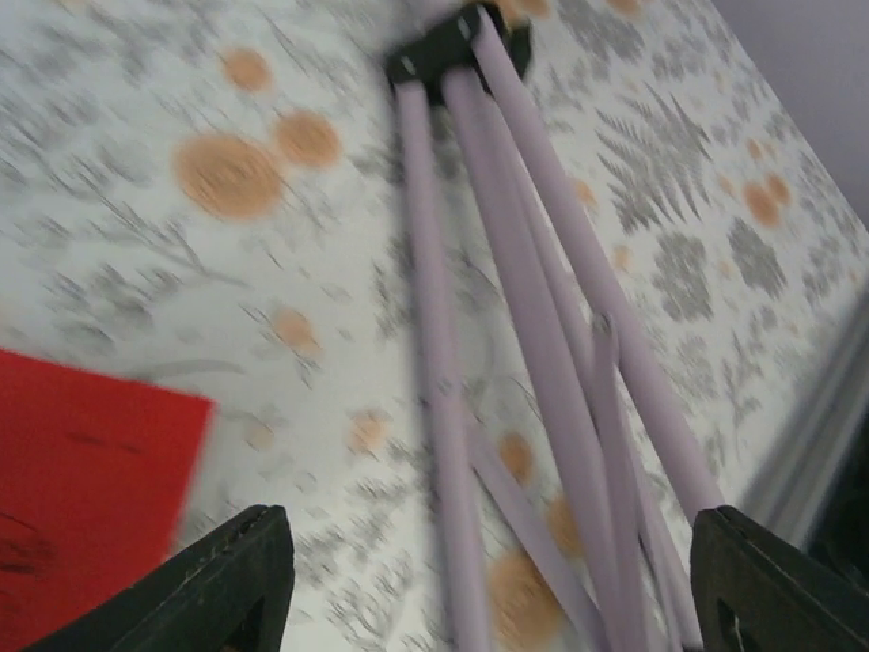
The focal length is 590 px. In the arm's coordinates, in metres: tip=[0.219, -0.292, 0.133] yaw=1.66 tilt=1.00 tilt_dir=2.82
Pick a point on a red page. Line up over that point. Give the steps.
Red page: at (14, 476)
Going straight down, the gripper lands at: (291, 571)
Gap right in the image ≈ -0.080 m
Gap up in the image ≈ 0.021 m
Image right, in the arm's axes = (cos(yaw), sin(yaw)) = (cos(1.66), sin(1.66)) = (-0.089, 0.996)
Image up, in the arm's axes = (-sin(yaw), cos(yaw)) = (-0.996, -0.089)
Move = gap right × image right + gap up × image up = -0.080 × (-0.089, 0.996) + 0.021 × (-0.996, -0.089) = (-0.014, -0.082) m
Goal = tip + move = (0.219, -0.292) + (-0.014, -0.082) = (0.205, -0.374) m
Distance to move = √((-0.014)² + (-0.082)²) = 0.083 m
Lined up already (within 0.02 m)? 0.083 ≥ 0.02, so no
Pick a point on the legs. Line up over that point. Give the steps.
Legs: at (543, 340)
Going straight down, the gripper lands at: (291, 571)
Gap right in the image ≈ 0.073 m
Gap up in the image ≈ 0.082 m
Image right, in the arm's axes = (cos(yaw), sin(yaw)) = (cos(1.66), sin(1.66)) = (-0.089, 0.996)
Image up, in the arm's axes = (-sin(yaw), cos(yaw)) = (-0.996, -0.089)
Move = gap right × image right + gap up × image up = 0.073 × (-0.089, 0.996) + 0.082 × (-0.996, -0.089) = (-0.088, 0.065) m
Goal = tip + move = (0.219, -0.292) + (-0.088, 0.065) = (0.131, -0.227) m
Distance to move = √((-0.088)² + 0.065²) = 0.109 m
Lined up already (within 0.02 m)? 0.109 ≥ 0.02, so no
